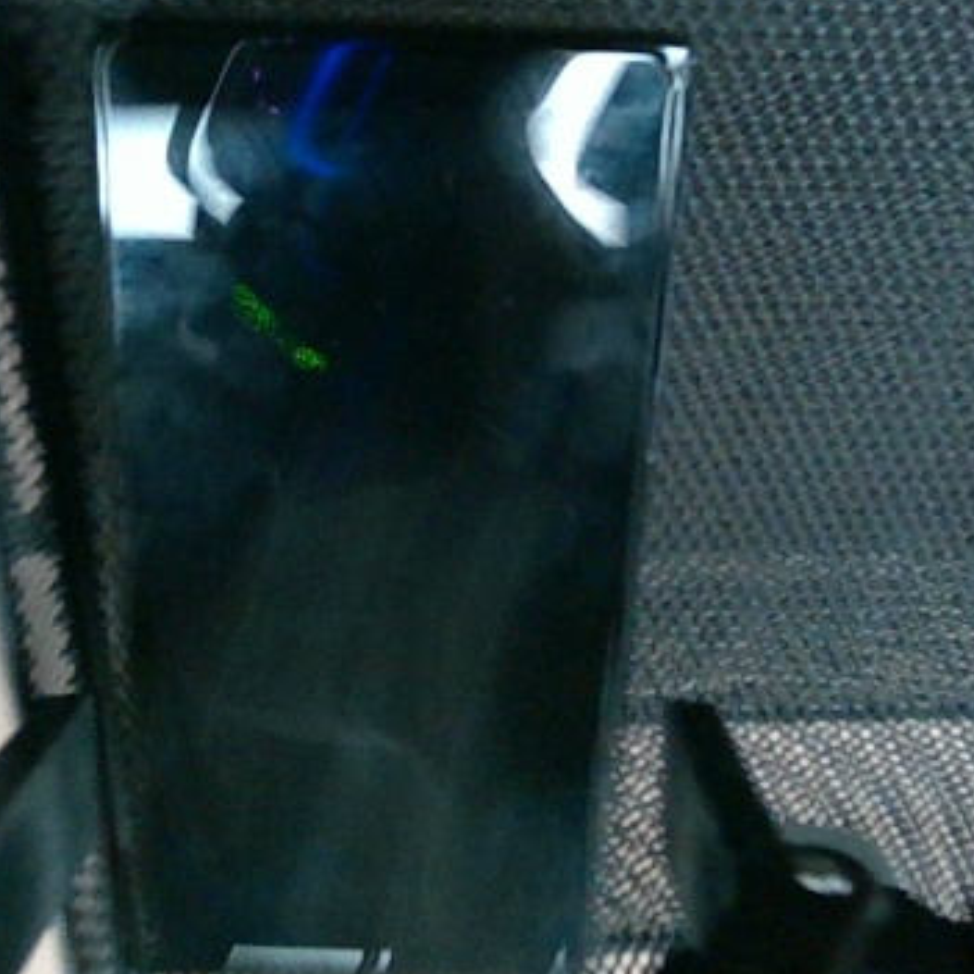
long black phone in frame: 1.
